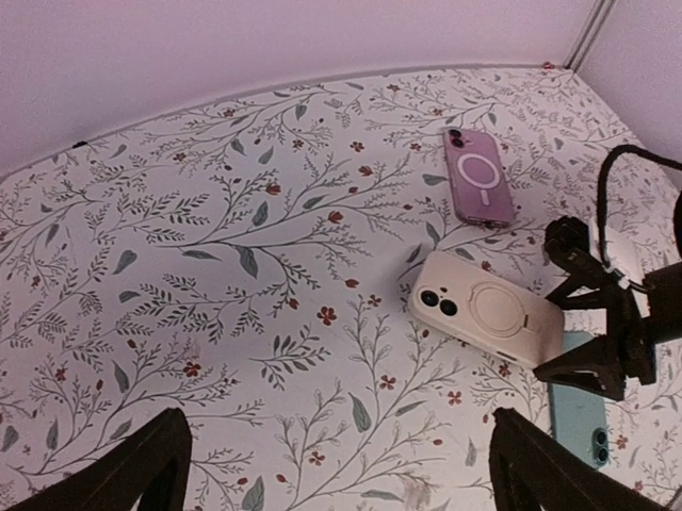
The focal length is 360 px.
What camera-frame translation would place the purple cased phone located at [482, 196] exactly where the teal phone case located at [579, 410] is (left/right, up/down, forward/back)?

7.2 centimetres right, 22.0 centimetres down, 11.1 centimetres back

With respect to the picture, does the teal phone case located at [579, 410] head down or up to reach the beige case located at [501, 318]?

up

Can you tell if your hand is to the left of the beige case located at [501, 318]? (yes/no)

yes

